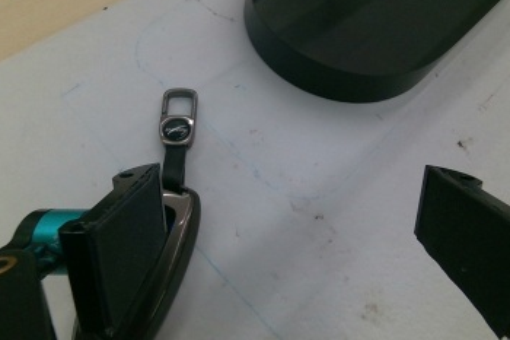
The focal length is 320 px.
the metal clip at pixel (x=177, y=124) z-depth (metres): 0.190
true width of the metal clip at pixel (x=177, y=124) (metres): 0.019
